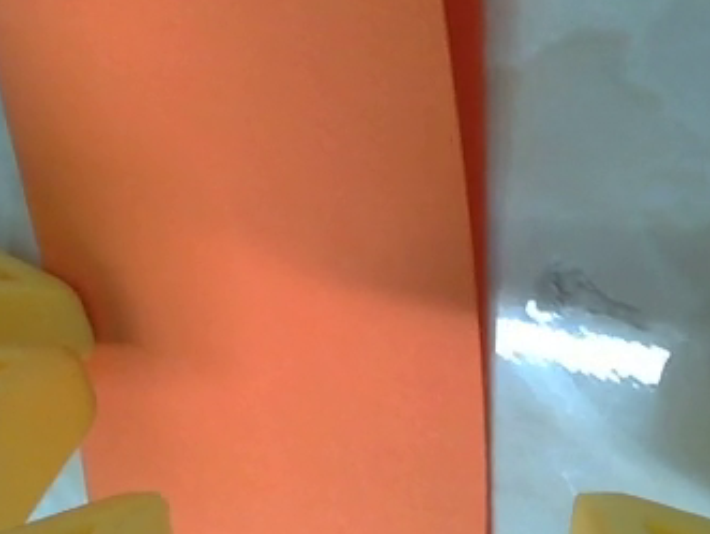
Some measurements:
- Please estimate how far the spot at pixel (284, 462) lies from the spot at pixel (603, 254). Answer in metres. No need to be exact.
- 0.07 metres
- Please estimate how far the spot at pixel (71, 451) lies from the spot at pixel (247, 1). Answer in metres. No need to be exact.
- 0.08 metres
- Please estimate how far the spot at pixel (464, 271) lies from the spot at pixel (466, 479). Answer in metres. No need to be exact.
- 0.03 metres
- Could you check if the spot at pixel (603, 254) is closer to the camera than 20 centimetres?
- yes
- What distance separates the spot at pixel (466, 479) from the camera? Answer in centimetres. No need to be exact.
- 12 centimetres
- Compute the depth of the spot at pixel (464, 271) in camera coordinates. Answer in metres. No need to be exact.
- 0.11 metres
